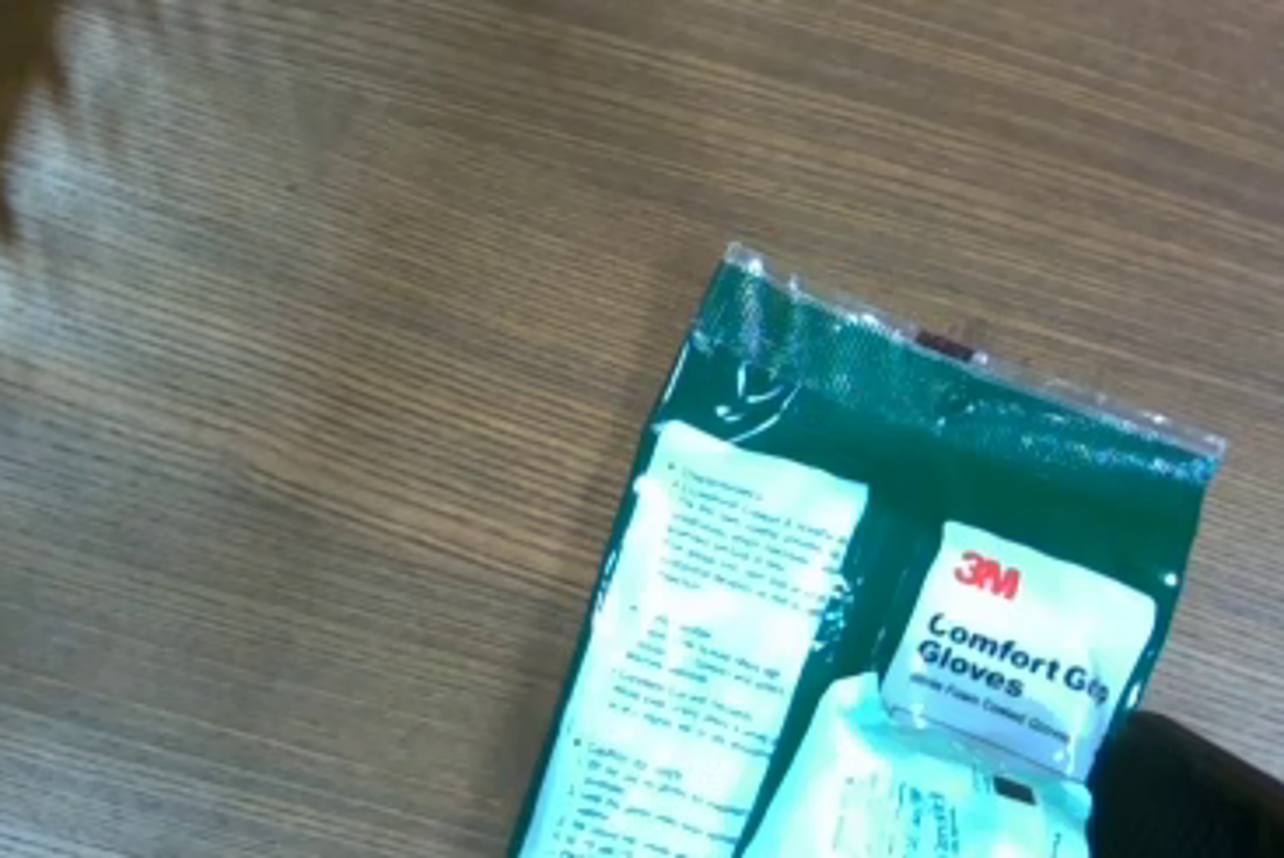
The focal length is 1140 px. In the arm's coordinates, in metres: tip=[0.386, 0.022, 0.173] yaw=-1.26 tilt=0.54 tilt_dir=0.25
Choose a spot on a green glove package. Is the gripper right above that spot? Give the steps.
Green glove package: at (907, 520)
Going straight down, the gripper lands at: (471, 585)
Gap right in the image: about 0.104 m
Gap up in the image: about 0.017 m
Image right, in the arm's axes = (cos(yaw), sin(yaw)) = (cos(-1.26), sin(-1.26)) = (0.306, -0.952)
Image up, in the arm's axes = (-sin(yaw), cos(yaw)) = (0.952, 0.306)
Move = gap right * image right + gap up * image up = 0.104 * (0.306, -0.952) + 0.017 * (0.952, 0.306) = (0.048, -0.094) m
New position = tip + move = (0.386, 0.022) + (0.048, -0.094) = (0.434, -0.072) m
Length of the move = sqrt(0.048^2 + (-0.094)^2) = 0.106 m
Lined up (within 0.02 m)? 0.106 >= 0.02, so no
